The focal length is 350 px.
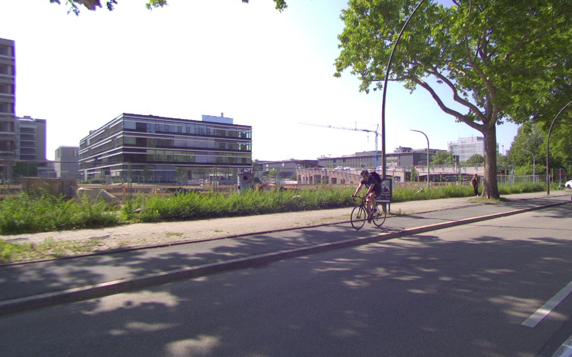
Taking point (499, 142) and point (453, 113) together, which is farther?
point (453, 113)

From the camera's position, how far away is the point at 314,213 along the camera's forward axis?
13.3 m

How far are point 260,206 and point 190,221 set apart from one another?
3.49m

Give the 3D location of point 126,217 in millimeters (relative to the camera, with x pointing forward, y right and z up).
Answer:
(11489, -5161, -1225)

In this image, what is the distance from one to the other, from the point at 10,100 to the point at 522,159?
101208 mm

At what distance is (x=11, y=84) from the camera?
6958 cm

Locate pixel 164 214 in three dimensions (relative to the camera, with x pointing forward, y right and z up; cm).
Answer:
(1152, -394, -113)

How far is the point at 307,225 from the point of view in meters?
10.3

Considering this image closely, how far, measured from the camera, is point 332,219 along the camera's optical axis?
1136 centimetres

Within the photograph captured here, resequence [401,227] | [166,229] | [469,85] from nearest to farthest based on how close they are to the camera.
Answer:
[166,229] → [401,227] → [469,85]

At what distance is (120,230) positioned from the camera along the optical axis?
908cm

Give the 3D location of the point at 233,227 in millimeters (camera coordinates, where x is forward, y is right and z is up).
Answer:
(9632, -1440, -1284)

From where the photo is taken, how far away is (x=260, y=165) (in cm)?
1641

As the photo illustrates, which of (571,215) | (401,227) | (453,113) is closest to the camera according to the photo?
(401,227)

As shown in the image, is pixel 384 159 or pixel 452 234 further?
pixel 384 159

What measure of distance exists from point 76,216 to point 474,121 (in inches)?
867

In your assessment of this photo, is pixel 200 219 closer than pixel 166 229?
No

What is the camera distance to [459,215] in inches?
520

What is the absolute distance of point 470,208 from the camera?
16.3 meters

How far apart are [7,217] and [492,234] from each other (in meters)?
12.8

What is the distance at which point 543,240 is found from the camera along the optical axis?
335 inches

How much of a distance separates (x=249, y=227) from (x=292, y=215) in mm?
3298

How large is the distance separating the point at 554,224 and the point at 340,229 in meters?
7.41
